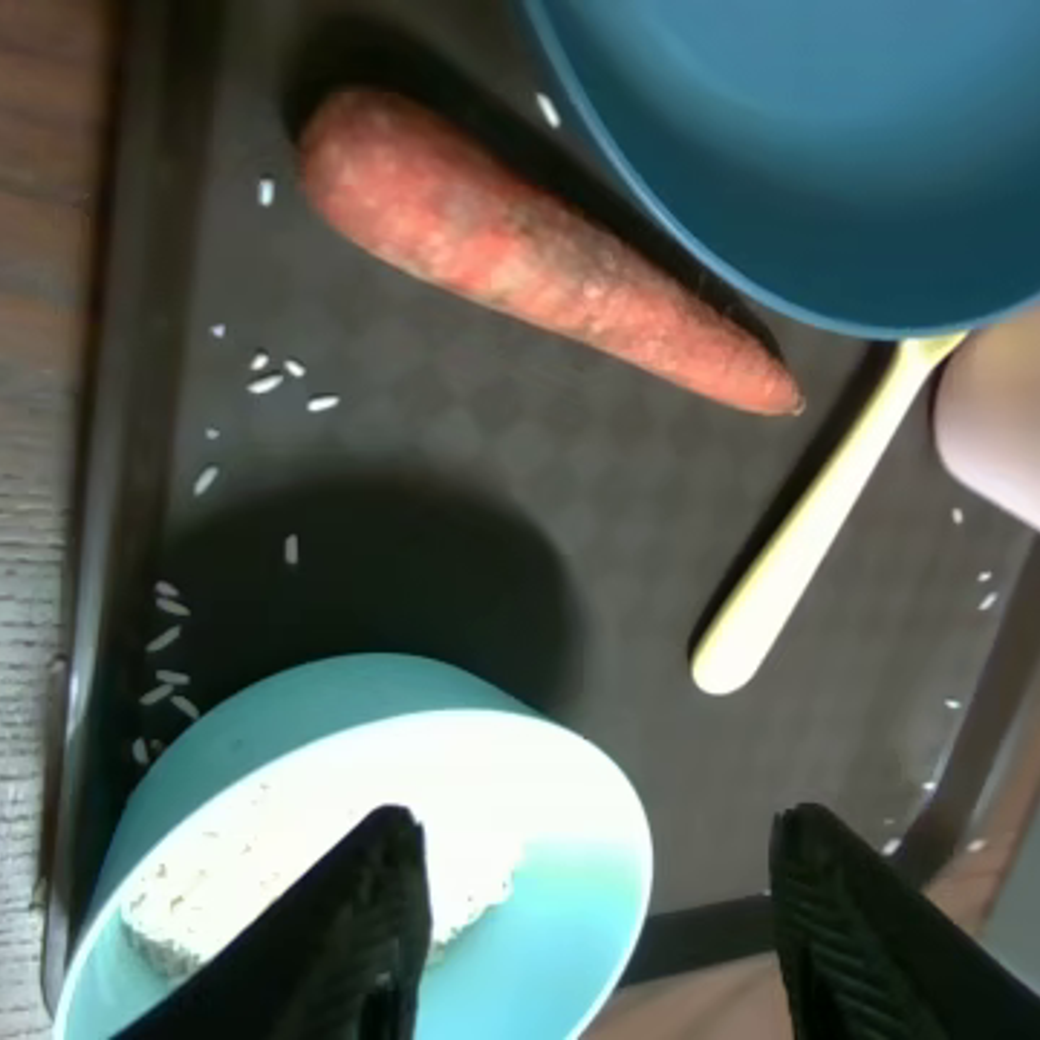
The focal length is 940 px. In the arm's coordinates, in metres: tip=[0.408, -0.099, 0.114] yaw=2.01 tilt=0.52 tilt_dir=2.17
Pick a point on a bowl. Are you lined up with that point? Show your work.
Bowl: pixel (382, 717)
Where the gripper would land: (300, 494)
Error right in the picture: about 0.002 m
Error up in the picture: about -0.029 m
Picture right, in the arm's axes = (cos(yaw), sin(yaw)) = (cos(2.01), sin(2.01)) = (-0.425, 0.905)
Picture up, in the arm's axes = (-sin(yaw), cos(yaw)) = (-0.905, -0.425)
Move = error right * picture right + error up * picture up = 0.002 * (-0.425, 0.905) + (-0.029) * (-0.905, -0.425) = (0.025, 0.014) m
Target = tip + move = (0.408, -0.099) + (0.025, 0.014) = (0.433, -0.085) m
Length of the move = sqrt(0.025^2 + 0.014^2) = 0.029 m
Lined up (within 0.02 m)? 0.029 >= 0.02, so no
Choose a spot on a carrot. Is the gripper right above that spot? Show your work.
Carrot: pixel (405, 186)
Where the gripper would land: (300, 494)
Error right in the picture: about 0.017 m
Error up in the picture: about 0.060 m
Picture right, in the arm's axes = (cos(yaw), sin(yaw)) = (cos(2.01), sin(2.01)) = (-0.425, 0.905)
Picture up, in the arm's axes = (-sin(yaw), cos(yaw)) = (-0.905, -0.425)
Move = error right * picture right + error up * picture up = 0.017 * (-0.425, 0.905) + 0.060 * (-0.905, -0.425) = (-0.062, -0.010) m
Target = tip + move = (0.408, -0.099) + (-0.062, -0.010) = (0.346, -0.109) m
Length of the move = sqrt((-0.062)^2 + (-0.010)^2) = 0.063 m
Lined up (within 0.02 m)? 0.063 >= 0.02, so no
